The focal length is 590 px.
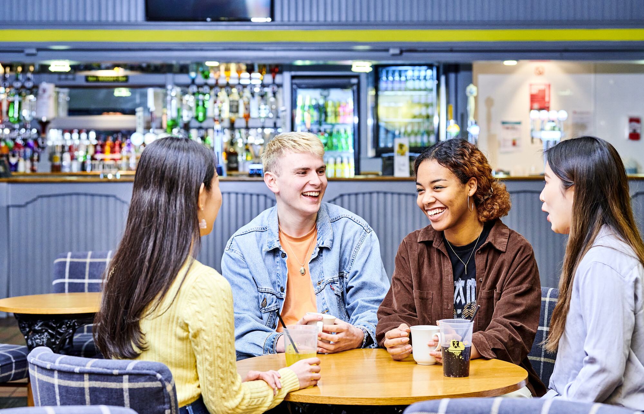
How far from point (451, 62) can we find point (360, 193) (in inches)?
74.7

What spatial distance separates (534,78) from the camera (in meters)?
7.61

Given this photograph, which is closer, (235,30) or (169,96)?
(235,30)

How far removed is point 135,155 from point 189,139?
20.3 ft

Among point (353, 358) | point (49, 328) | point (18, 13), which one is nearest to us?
point (353, 358)

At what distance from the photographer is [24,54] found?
5.83 meters

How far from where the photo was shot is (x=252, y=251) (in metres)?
2.23

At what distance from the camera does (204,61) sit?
5.86m

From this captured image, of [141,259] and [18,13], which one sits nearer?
[141,259]

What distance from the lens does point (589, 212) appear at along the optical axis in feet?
5.21

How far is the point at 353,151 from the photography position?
24.7ft

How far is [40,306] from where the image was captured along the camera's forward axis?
8.77 feet

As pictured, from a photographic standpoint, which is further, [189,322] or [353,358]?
[353,358]

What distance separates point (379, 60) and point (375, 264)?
4.01 m

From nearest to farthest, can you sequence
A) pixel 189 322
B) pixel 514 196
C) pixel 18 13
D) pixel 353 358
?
pixel 189 322, pixel 353 358, pixel 514 196, pixel 18 13

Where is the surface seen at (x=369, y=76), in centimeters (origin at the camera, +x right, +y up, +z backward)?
(61, 165, -747)

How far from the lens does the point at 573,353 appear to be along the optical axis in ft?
5.10

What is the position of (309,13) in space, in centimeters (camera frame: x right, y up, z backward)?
(-12, 197, -597)

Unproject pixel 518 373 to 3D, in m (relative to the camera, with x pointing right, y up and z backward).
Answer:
(0.51, -0.43, -1.51)

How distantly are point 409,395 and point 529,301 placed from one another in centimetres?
64

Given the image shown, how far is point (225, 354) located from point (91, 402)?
299 mm

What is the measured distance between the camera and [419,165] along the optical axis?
2.09 metres

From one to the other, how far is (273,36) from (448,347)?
16.2 feet
